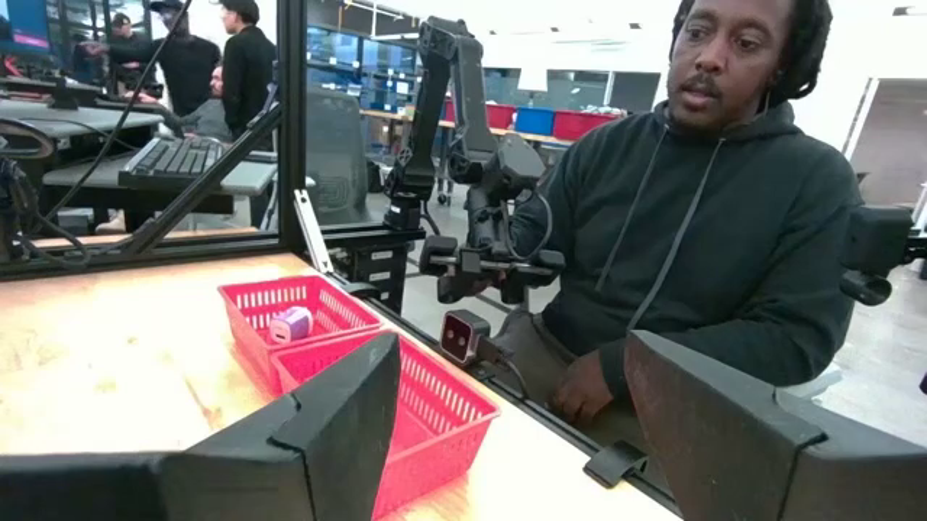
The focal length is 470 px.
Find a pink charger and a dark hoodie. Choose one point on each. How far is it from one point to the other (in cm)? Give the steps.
Pink charger: at (291, 326), depth: about 47.4 cm
Dark hoodie: at (700, 219), depth: about 56.3 cm
Difference across the image: about 47.4 cm
Depth difference = 56.3 - 47.4 = 8.9 cm
Straight-line distance = sqrt(difference across the image^2 + depth difference^2) = sqrt(47.4^2 + 8.9^2) = 48.2 cm
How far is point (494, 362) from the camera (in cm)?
48.5
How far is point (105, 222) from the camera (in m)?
0.858
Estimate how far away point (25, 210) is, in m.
0.579
